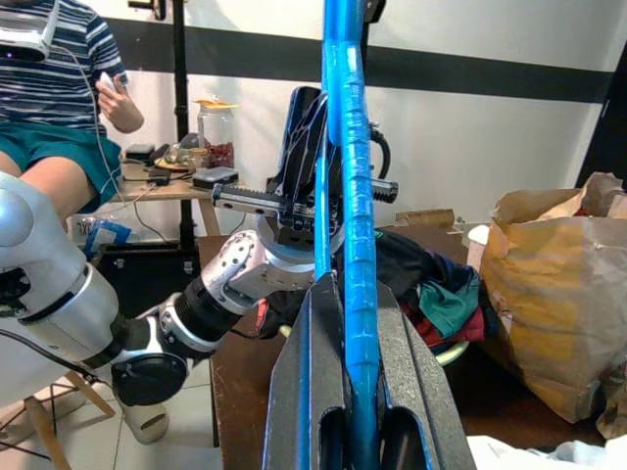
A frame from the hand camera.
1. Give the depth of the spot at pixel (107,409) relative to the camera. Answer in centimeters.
Around 134.3 centimeters.
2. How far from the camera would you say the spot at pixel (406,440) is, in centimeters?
Somewhere near 6.3 centimeters.
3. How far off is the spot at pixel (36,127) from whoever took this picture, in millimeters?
The camera is 1090 millimeters from the spot at pixel (36,127).
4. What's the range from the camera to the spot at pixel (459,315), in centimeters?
Maybe 49.8 centimeters.
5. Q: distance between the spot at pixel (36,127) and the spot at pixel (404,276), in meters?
My estimate is 1.106 meters.
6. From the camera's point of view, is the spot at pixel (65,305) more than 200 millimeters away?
yes
